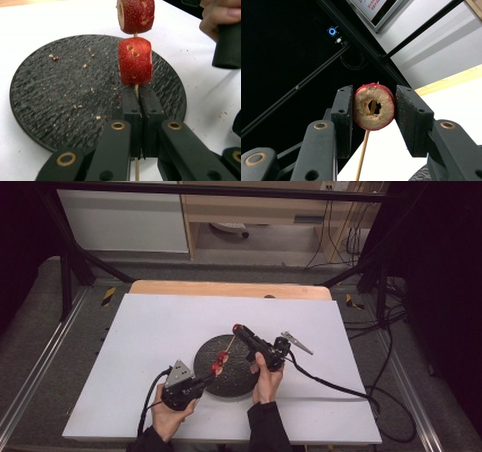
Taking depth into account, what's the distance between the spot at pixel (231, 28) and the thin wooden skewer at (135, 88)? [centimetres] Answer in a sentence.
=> The vector from the spot at pixel (231, 28) to the thin wooden skewer at (135, 88) has a length of 10.5 cm.
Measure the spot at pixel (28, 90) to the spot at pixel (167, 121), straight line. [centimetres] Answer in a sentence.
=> Between the spot at pixel (28, 90) and the spot at pixel (167, 121), the distance is 16.2 cm.
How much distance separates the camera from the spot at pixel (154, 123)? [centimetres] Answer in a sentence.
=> The photo places the spot at pixel (154, 123) at a depth of 7.6 cm.
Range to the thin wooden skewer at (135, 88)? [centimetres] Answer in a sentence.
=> The thin wooden skewer at (135, 88) has a depth from the camera of 9.9 cm.
